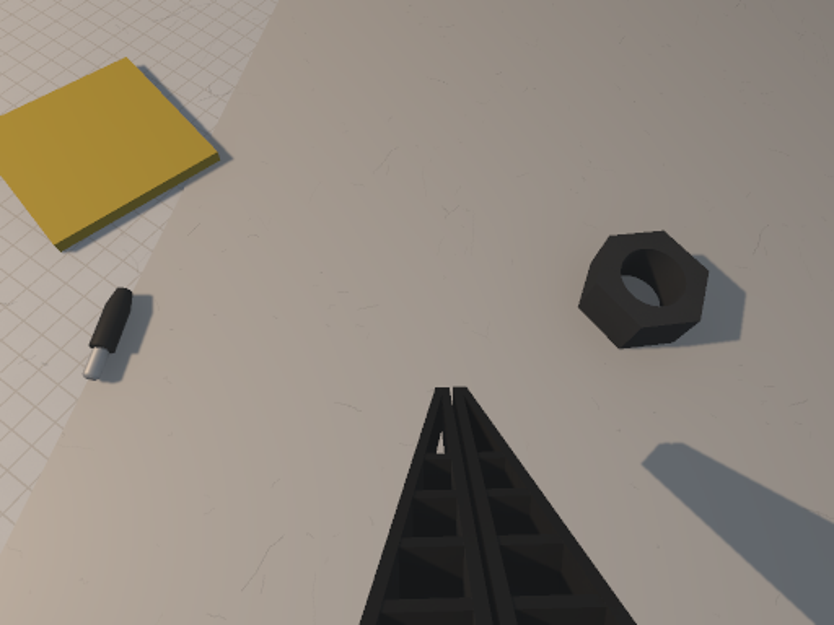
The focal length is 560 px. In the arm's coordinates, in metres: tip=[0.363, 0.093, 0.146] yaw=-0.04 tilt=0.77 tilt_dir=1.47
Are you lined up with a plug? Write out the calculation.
Plug: pixel (108, 332)
Going straight down, the gripper lands at: (427, 457)
Gap right in the image ≈ -0.111 m
Gap up in the image ≈ 0.043 m
Image right, in the arm's axes = (cos(yaw), sin(yaw)) = (cos(-0.04), sin(-0.04)) = (0.999, -0.040)
Image up, in the arm's axes = (-sin(yaw), cos(yaw)) = (0.040, 0.999)
Move = gap right × image right + gap up × image up = -0.111 × (0.999, -0.040) + 0.043 × (0.040, 0.999) = (-0.109, 0.047) m
Target = tip + move = (0.363, 0.093) + (-0.109, 0.047) = (0.254, 0.140) m
Distance to move = √((-0.109)² + 0.047²) = 0.119 m
Lined up (within 0.02 m)? 0.119 ≥ 0.02, so no
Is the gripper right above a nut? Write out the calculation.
Nut: pixel (655, 272)
Going straight down, the gripper lands at: (427, 457)
Gap right in the image ≈ 0.091 m
Gap up in the image ≈ 0.070 m
Image right, in the arm's axes = (cos(yaw), sin(yaw)) = (cos(-0.04), sin(-0.04)) = (0.999, -0.040)
Image up, in the arm's axes = (-sin(yaw), cos(yaw)) = (0.040, 0.999)
Move = gap right × image right + gap up × image up = 0.091 × (0.999, -0.040) + 0.070 × (0.040, 0.999) = (0.094, 0.066) m
Target = tip + move = (0.363, 0.093) + (0.094, 0.066) = (0.457, 0.159) m
Distance to move = √(0.094² + 0.066²) = 0.115 m
Lined up (within 0.02 m)? 0.115 ≥ 0.02, so no
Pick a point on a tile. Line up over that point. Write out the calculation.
Tile: pixel (96, 152)
Going straight down, the gripper lands at: (427, 457)
Gap right in the image ≈ -0.133 m
Gap up in the image ≈ 0.124 m
Image right, in the arm's axes = (cos(yaw), sin(yaw)) = (cos(-0.04), sin(-0.04)) = (0.999, -0.040)
Image up, in the arm's axes = (-sin(yaw), cos(yaw)) = (0.040, 0.999)
Move = gap right × image right + gap up × image up = -0.133 × (0.999, -0.040) + 0.124 × (0.040, 0.999) = (-0.128, 0.129) m
Target = tip + move = (0.363, 0.093) + (-0.128, 0.129) = (0.235, 0.222) m
Distance to move = √((-0.128)² + 0.129²) = 0.182 m
Lined up before the move (within 0.02 m)? 0.182 ≥ 0.02, so no
